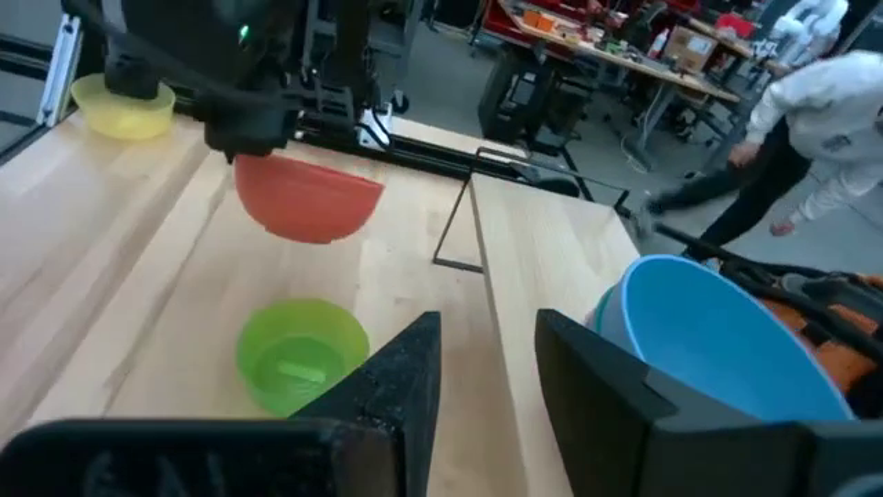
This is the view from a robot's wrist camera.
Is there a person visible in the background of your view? Yes, part of a person can be seen at the upper right.
How far off is the bowl at x=306, y=196 from the hand's fingertips (centimetres)? 31.4
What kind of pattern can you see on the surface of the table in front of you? The table has a light wood grain pattern.
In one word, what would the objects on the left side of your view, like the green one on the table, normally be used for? Eating
